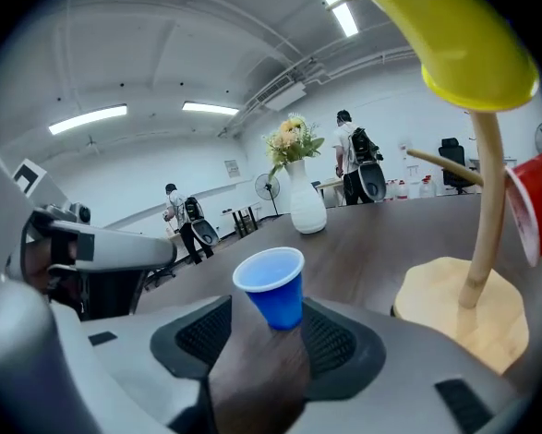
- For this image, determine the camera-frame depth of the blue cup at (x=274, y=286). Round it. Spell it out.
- Four inches.
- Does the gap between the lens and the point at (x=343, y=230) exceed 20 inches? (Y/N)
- N.
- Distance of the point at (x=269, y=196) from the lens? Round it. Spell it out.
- One hundred fifty-seven inches.
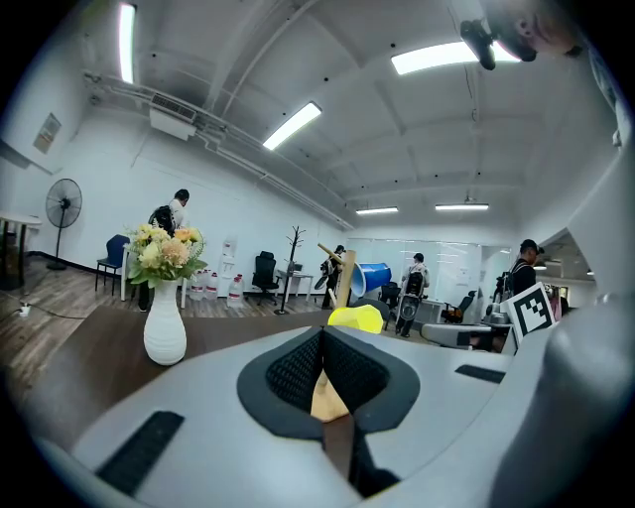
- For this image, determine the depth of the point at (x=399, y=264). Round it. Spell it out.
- One hundred sixty-five inches.
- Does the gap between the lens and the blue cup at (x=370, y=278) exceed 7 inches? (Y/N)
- Y.
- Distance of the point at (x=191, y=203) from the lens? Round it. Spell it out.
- Eighty-eight inches.
